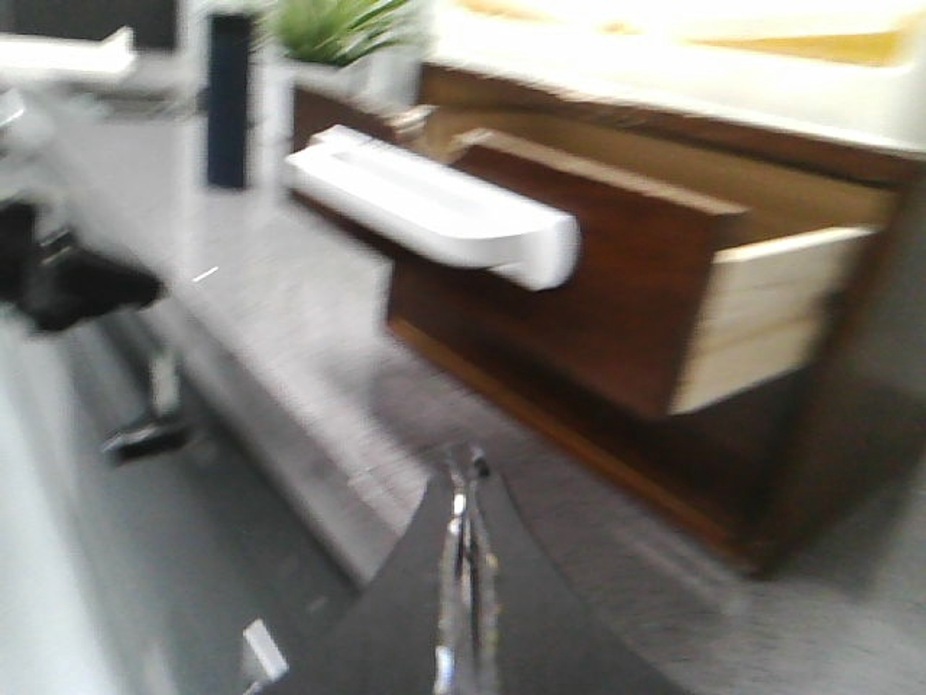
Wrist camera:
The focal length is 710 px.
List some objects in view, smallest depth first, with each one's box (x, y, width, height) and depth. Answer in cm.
- wooden drawer cabinet: [294, 67, 632, 501]; 23.7 cm
- dark blue cylinder: [207, 14, 46, 174]; 81.3 cm

